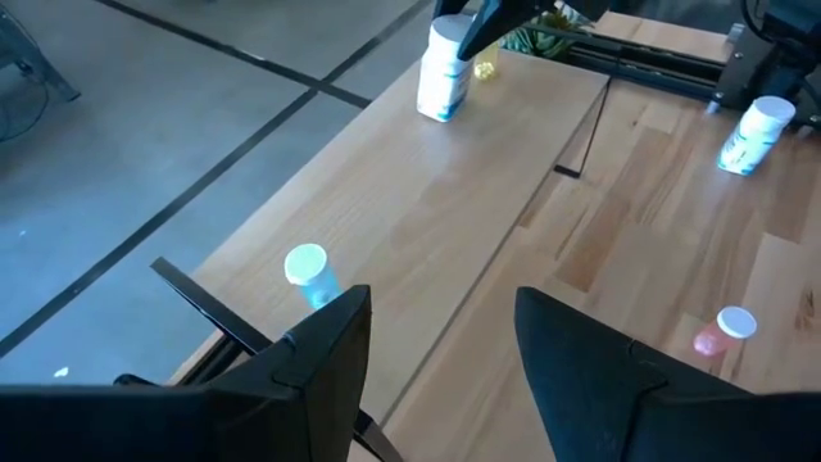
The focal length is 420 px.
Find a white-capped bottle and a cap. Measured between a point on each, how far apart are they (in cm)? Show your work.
White-capped bottle: at (445, 71), depth ~ 35.3 cm
Cap: at (452, 25), depth ~ 34.4 cm
Difference across the image ~ 3.5 cm
Depth difference = 35.3 - 34.4 = 0.9 cm
Total distance = sqrt(difference across the image**2 + depth difference**2) = sqrt(3.5**2 + 0.9**2) = 3.6 cm
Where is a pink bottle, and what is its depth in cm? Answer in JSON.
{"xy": [734, 326], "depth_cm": 34.6}
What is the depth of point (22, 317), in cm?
156.0
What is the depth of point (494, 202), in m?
0.339
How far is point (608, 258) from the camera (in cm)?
46.2
